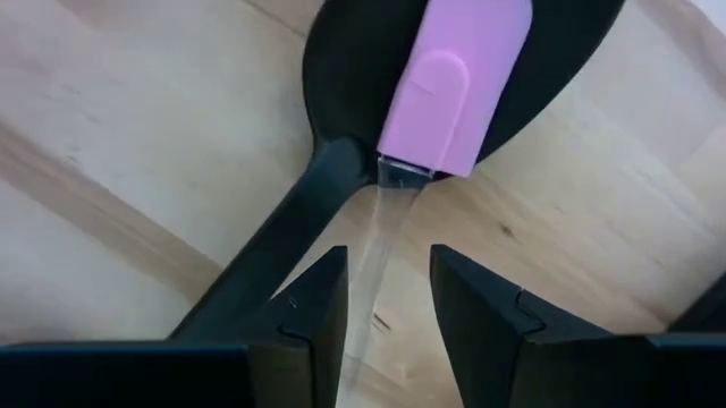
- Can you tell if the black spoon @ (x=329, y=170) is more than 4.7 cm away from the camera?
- yes
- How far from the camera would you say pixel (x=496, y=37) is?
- roughly 10.2 cm
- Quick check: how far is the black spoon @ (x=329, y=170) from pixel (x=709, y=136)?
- roughly 13.9 cm
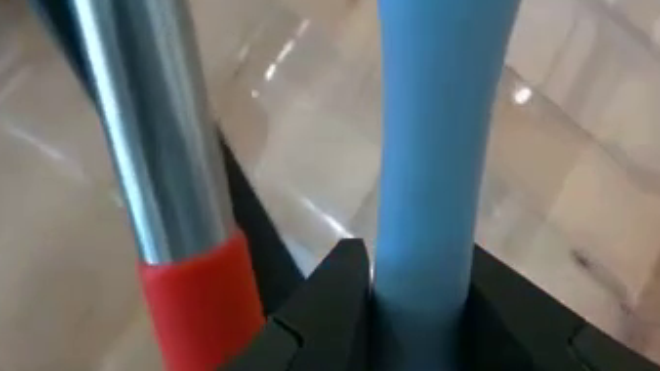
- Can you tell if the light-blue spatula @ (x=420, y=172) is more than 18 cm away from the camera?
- no
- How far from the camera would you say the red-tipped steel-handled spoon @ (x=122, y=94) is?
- roughly 10.1 cm
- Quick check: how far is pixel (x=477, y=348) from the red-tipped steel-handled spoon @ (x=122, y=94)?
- roughly 6.6 cm
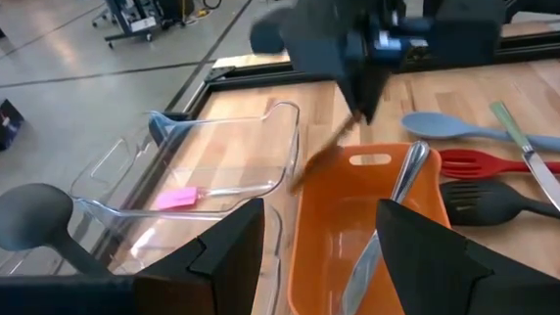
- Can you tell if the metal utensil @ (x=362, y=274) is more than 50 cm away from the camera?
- no
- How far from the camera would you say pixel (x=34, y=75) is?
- roughly 375.3 cm
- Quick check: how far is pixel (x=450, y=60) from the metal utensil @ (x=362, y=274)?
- roughly 20.6 cm
